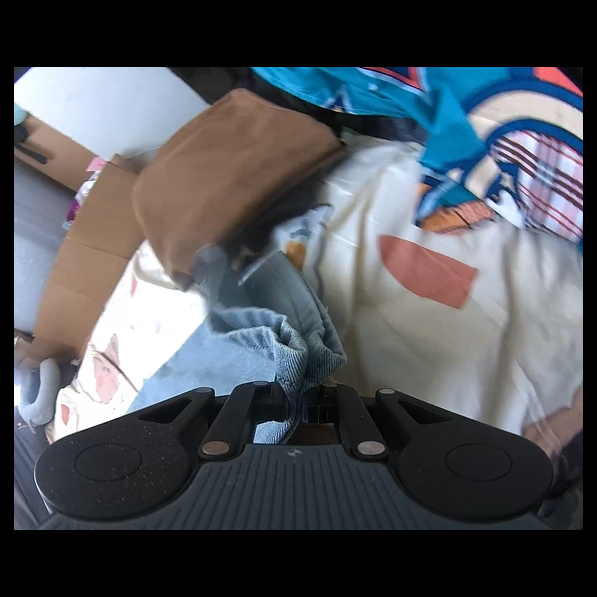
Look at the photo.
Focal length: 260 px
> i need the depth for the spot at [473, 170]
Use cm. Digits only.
16.2
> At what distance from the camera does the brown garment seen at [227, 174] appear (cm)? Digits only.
28.7
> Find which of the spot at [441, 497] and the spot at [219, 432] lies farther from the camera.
spot at [219, 432]
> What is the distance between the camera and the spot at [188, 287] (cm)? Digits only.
31.9
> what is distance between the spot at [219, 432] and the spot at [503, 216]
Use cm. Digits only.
24.7
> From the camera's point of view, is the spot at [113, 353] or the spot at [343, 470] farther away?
spot at [113, 353]
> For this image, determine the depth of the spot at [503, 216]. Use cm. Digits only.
15.9
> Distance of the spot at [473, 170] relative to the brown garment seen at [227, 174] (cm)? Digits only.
27.2
